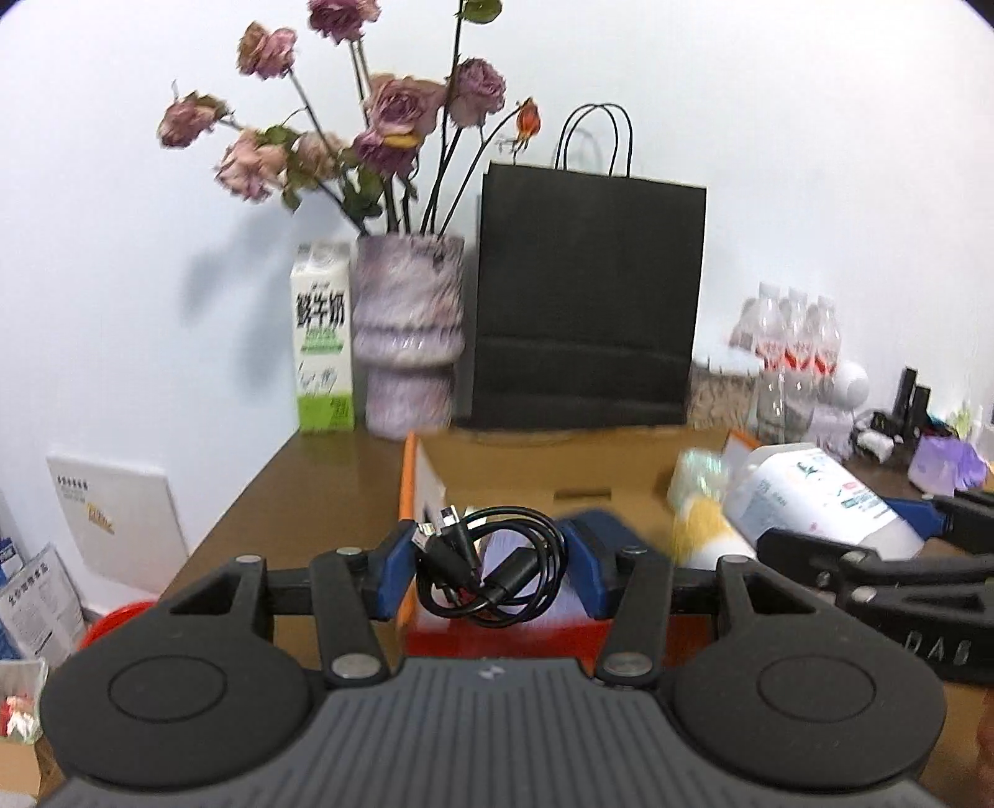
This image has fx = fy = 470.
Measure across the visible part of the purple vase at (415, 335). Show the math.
True size ≈ 12.8 cm
Opposite edges: (353, 336), (462, 335)
Apparent size = √((462 - 353)² + (336 - 335)²) = 109 px
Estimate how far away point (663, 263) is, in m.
0.48
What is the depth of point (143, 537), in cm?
75.3
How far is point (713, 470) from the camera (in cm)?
38.9
